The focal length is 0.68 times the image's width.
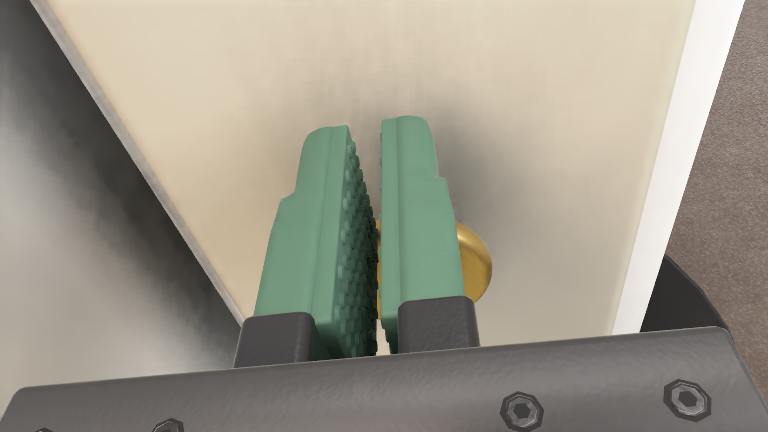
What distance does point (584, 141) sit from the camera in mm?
156

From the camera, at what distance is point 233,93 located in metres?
0.144

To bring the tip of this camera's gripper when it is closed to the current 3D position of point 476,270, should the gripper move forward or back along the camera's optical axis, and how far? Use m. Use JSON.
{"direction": "forward", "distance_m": 0.023}

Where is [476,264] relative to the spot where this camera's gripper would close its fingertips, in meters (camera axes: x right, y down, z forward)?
(0.028, 0.022, 0.021)

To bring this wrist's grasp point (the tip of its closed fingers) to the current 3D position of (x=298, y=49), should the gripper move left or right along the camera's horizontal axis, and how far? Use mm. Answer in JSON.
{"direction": "left", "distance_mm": 21}

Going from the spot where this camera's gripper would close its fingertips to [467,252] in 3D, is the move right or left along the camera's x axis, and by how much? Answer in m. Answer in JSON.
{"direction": "right", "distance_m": 0.025}

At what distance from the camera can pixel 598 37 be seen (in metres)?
0.133

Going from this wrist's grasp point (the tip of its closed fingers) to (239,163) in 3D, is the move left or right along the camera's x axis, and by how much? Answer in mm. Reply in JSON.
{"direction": "left", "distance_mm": 43}

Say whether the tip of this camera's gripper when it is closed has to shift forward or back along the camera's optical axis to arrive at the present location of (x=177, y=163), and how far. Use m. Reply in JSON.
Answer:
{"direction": "forward", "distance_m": 0.030}

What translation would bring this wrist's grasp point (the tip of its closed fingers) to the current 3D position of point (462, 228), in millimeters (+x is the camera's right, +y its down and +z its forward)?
(23, 12, 16)

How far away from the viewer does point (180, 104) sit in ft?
0.481

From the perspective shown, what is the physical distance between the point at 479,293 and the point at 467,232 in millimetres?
25

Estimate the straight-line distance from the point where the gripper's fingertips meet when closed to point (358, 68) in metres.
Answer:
0.032

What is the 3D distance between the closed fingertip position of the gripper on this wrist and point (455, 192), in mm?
46

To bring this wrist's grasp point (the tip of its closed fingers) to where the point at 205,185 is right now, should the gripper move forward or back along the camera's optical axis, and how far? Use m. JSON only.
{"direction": "forward", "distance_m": 0.037}

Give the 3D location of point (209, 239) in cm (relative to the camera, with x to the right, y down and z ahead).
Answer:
(-6.1, 0.8, 18.6)

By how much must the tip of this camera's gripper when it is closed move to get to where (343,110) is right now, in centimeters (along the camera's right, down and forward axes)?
(-1.0, -2.1, 1.7)

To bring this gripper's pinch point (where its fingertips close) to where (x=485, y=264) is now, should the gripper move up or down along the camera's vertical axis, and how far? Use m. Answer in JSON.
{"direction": "down", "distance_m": 0.022}
